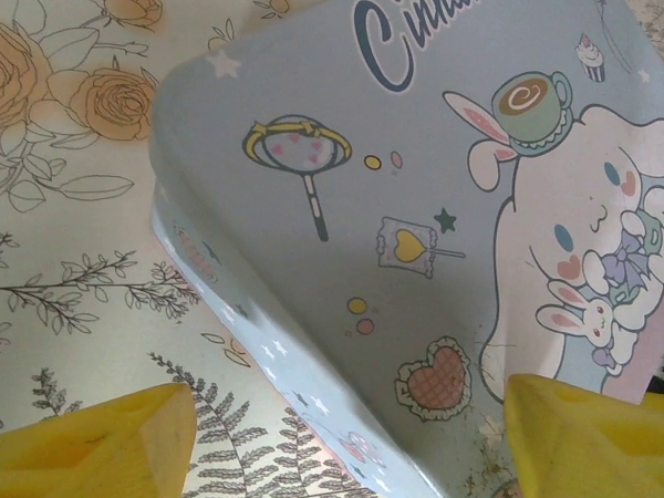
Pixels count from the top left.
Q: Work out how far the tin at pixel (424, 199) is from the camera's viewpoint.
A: about 9.4 centimeters
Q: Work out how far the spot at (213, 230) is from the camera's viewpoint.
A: about 8.0 centimeters
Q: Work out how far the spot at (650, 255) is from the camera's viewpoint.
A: about 12.6 centimeters
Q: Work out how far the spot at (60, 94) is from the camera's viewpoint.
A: about 13.8 centimeters
